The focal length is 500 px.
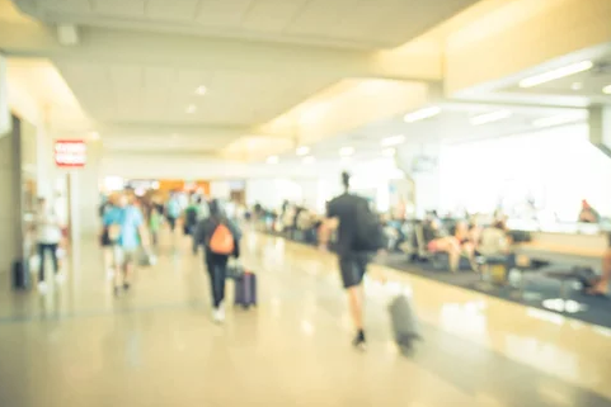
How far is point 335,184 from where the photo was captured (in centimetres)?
3755

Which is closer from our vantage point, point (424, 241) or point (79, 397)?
point (79, 397)

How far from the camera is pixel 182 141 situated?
75.6 ft

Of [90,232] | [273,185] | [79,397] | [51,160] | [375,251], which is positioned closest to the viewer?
[79,397]

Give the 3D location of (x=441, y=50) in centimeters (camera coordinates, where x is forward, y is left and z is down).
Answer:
(1009, -272, -307)

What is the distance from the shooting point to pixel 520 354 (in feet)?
17.4

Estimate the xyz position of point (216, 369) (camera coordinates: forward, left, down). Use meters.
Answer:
(4.85, 0.86, 1.61)

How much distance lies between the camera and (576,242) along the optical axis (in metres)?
11.6

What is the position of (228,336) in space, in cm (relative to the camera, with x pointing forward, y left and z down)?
(604, 93, 160)

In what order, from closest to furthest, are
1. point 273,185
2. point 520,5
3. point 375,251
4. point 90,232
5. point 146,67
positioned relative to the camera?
point 375,251
point 520,5
point 146,67
point 90,232
point 273,185

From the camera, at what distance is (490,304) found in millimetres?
7719

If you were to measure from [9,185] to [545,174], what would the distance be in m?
18.5

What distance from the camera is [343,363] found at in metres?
5.03

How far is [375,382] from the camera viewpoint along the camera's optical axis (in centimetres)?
448

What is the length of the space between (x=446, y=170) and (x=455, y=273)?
50.0ft

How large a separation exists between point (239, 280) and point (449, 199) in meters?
19.9

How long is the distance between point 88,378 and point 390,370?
283 centimetres

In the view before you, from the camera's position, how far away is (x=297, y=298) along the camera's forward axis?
8.41 m

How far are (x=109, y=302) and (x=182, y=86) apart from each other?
5.61 m

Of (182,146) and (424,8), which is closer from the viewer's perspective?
(424,8)

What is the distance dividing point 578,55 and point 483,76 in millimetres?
1919

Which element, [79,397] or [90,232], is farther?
[90,232]

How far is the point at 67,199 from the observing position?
19.7 meters
